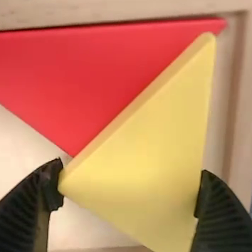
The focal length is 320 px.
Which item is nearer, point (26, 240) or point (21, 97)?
point (26, 240)

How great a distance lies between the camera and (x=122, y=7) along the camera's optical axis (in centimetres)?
9.9

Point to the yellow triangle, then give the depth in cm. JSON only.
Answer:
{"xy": [151, 157], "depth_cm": 10.7}

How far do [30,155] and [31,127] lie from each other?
0.042 ft

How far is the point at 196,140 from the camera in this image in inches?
4.14

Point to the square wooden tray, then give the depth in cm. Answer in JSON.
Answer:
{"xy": [88, 0], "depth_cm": 9.7}

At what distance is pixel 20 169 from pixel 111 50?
6.5 centimetres

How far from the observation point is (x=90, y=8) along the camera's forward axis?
0.098m

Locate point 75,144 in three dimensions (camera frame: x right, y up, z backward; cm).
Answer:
(-1.8, -0.7, -11.7)

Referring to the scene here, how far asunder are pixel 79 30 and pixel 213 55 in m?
0.041

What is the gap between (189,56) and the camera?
0.097m

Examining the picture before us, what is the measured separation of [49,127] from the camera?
0.374 ft

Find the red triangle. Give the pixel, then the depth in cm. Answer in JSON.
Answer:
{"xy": [66, 69], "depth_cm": 10.5}

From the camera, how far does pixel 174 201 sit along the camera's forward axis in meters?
0.115

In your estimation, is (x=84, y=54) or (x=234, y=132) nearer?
(x=84, y=54)

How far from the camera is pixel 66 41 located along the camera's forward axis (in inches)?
3.97

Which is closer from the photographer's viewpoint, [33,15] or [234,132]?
[33,15]

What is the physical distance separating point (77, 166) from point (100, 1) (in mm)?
53

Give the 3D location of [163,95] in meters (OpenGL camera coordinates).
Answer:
(0.011, 0.009, -0.098)

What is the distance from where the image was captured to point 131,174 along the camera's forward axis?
0.109 metres
